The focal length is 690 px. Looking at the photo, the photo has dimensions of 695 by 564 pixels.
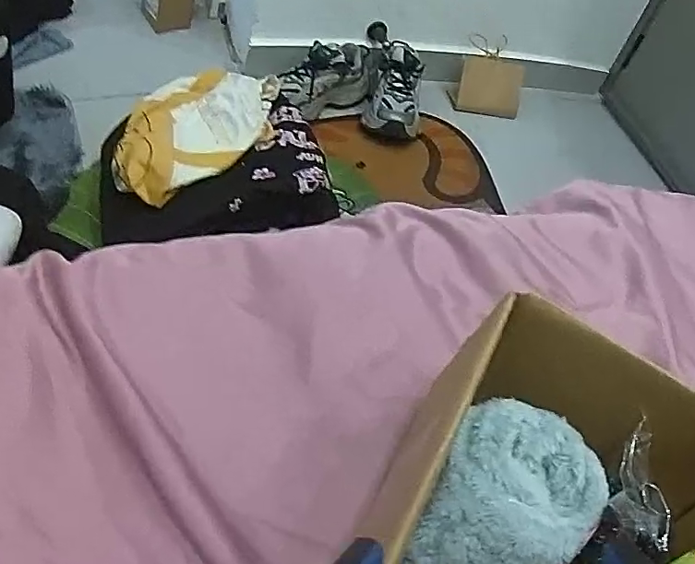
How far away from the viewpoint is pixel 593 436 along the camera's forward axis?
0.315m

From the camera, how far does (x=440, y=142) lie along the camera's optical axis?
51.35 inches

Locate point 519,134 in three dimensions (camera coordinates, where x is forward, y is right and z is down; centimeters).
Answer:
(143.1, 35.8, -32.7)

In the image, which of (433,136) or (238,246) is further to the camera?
(433,136)

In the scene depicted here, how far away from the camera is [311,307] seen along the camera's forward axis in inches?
15.09

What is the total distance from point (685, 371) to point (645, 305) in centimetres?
5.5

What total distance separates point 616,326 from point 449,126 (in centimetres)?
98.7

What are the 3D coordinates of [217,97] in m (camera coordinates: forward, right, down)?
(1.033, -0.209, -0.289)

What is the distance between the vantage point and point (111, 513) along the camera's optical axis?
28.6 cm

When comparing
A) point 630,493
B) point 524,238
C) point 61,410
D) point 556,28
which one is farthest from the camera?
point 556,28

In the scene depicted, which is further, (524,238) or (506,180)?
(506,180)

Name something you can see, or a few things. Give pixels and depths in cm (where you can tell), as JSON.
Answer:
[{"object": "fluffy blue toy", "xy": [503, 499], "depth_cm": 25.0}, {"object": "crinkled clear bag", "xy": [637, 490]}]

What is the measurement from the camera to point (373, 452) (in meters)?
0.329

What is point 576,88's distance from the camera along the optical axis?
161.8 cm

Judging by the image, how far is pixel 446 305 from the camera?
400mm

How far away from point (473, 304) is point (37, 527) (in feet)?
0.887

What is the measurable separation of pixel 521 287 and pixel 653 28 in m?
1.368

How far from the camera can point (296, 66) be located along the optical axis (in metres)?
1.321
